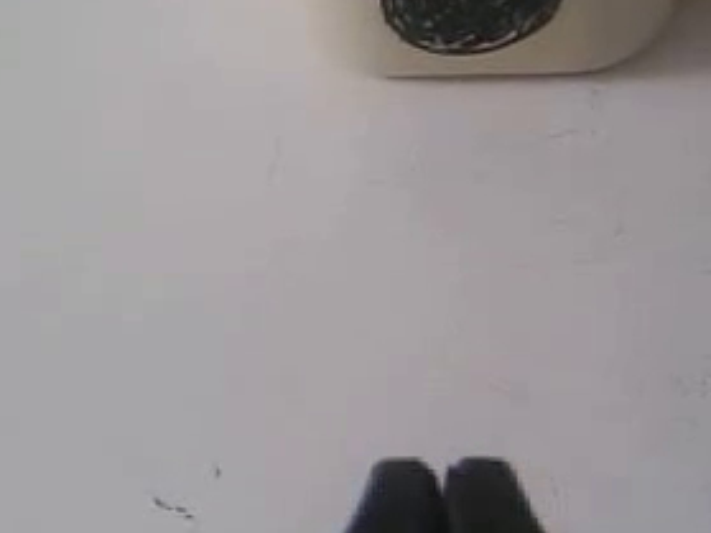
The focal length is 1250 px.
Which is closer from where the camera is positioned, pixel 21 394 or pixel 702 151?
pixel 21 394

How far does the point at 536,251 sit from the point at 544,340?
40mm

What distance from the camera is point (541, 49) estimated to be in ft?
1.59

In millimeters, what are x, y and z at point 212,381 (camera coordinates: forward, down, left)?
(415, 37, 46)

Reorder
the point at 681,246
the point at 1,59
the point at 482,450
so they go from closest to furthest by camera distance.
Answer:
1. the point at 482,450
2. the point at 681,246
3. the point at 1,59

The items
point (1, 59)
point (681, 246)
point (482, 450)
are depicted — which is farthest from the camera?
point (1, 59)

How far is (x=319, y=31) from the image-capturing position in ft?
1.64

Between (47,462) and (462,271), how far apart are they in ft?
0.49

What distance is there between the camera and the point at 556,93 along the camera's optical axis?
49.8 centimetres

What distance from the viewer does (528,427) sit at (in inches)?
15.58

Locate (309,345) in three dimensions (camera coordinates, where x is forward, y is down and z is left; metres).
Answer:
(0.422, 0.026, 0.015)

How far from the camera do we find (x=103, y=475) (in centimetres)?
39.4

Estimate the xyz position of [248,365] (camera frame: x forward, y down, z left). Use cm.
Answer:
(41.8, 3.3, 3.5)

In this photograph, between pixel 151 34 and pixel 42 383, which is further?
pixel 151 34

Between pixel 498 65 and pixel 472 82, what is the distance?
0.058ft

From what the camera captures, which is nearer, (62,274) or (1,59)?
(62,274)

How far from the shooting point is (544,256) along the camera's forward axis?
442 millimetres

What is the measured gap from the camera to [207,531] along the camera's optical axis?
0.38 metres

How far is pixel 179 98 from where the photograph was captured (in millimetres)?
508

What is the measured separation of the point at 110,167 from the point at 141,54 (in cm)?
6.6

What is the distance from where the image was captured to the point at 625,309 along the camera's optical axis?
42.4 centimetres

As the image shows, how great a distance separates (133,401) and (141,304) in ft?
0.13

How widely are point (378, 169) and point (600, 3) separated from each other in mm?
105
